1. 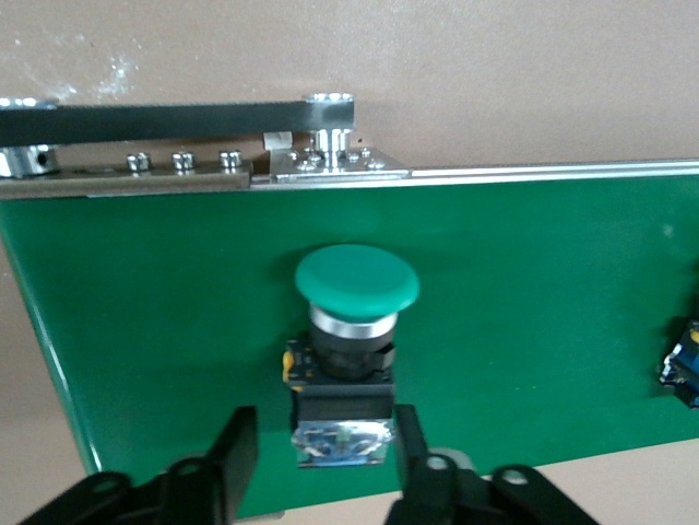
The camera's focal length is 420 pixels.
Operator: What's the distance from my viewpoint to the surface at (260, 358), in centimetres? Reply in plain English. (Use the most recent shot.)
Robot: 16.1cm from the camera.
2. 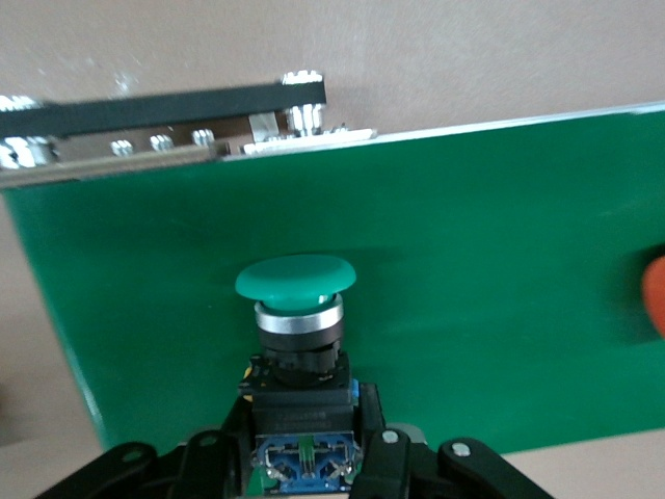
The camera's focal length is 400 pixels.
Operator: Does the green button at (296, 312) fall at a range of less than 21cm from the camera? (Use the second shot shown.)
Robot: yes
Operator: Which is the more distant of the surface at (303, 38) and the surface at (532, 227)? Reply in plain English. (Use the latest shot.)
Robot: The surface at (303, 38) is more distant.
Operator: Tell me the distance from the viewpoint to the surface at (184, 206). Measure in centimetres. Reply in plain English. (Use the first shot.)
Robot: Close to 13.5cm.
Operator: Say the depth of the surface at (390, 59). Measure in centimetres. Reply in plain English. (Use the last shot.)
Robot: It's about 19.6cm away.
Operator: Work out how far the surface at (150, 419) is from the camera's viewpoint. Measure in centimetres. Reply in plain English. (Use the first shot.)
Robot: Close to 16.4cm.
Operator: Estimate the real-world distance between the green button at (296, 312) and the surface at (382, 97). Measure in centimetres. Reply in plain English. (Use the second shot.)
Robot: About 12.7cm apart.
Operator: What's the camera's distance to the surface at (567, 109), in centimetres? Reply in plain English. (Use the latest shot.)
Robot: Estimated at 21.1cm.
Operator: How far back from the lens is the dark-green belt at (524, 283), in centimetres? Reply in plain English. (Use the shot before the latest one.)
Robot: The depth is 17.0cm.
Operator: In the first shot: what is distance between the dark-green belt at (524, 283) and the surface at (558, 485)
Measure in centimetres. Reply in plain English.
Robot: About 27.1cm apart.
